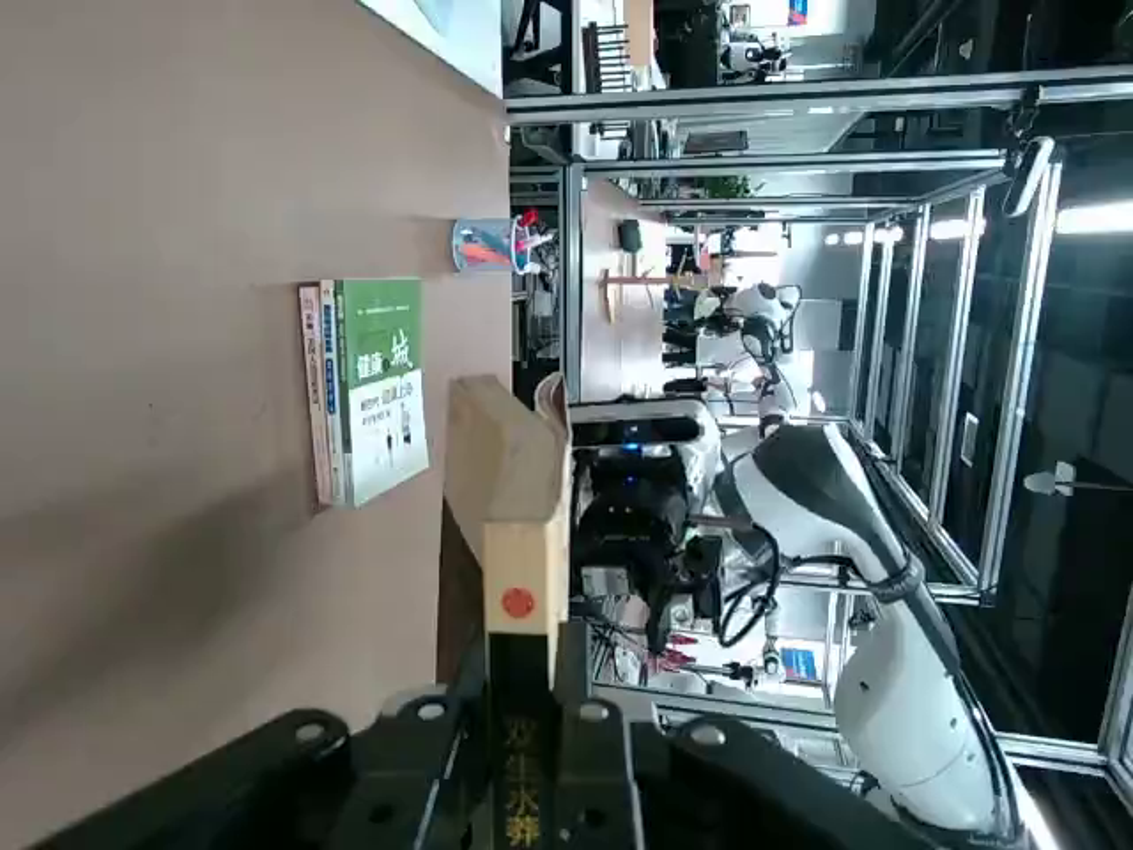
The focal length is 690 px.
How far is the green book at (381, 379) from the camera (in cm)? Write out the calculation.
Actual size: about 23.3 cm
Endpoints: (377, 280), (386, 489)
Size in the image = sqrt((386 - 377)^2 + (489 - 280)^2) = 209 px
Depth = focal length * actual size / size in the image = 690 * 23.3 / 209 = 76.9 cm
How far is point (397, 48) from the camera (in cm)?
84.1
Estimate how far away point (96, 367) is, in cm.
46.2
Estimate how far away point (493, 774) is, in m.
0.114
